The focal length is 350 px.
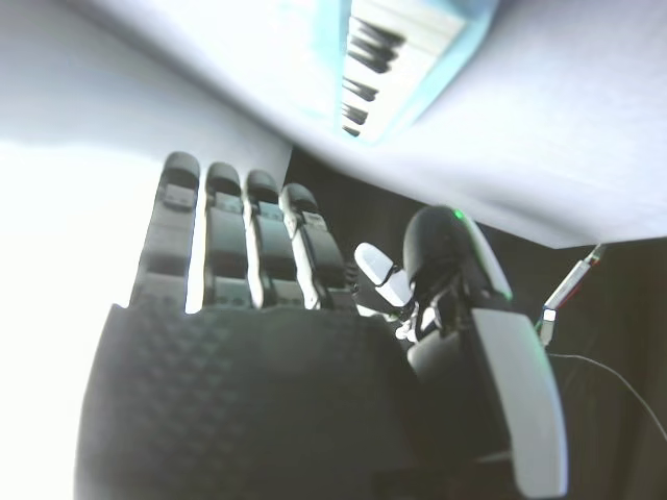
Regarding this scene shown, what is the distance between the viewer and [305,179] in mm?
970

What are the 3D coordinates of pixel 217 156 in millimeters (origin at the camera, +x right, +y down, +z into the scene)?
(-225, -209, 612)

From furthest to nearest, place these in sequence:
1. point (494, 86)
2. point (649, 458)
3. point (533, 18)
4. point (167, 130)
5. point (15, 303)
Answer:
point (649, 458) > point (167, 130) > point (15, 303) > point (494, 86) > point (533, 18)

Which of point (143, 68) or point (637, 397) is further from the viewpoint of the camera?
point (637, 397)

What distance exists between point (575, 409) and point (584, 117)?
2.860 ft

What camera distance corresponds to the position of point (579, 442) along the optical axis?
2.686 ft

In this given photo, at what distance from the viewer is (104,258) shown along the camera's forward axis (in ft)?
1.465

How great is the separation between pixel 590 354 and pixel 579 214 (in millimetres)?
607

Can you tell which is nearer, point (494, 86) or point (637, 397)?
point (494, 86)

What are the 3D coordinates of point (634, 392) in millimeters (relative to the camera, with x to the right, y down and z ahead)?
(695, 282, 808)

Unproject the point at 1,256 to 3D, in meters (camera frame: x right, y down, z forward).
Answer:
(-0.340, -0.018, 0.332)

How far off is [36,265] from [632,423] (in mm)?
1176

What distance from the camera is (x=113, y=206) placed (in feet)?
1.440

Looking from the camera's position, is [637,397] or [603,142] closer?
[603,142]

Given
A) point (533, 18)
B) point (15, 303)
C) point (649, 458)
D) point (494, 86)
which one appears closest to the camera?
point (533, 18)

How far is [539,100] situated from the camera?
181mm

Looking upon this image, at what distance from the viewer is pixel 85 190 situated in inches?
15.71

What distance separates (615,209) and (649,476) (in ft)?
2.878

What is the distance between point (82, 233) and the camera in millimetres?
409

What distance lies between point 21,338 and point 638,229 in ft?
2.218

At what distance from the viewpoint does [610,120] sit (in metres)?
0.175

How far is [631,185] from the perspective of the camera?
0.819ft

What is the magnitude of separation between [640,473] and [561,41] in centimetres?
108.5
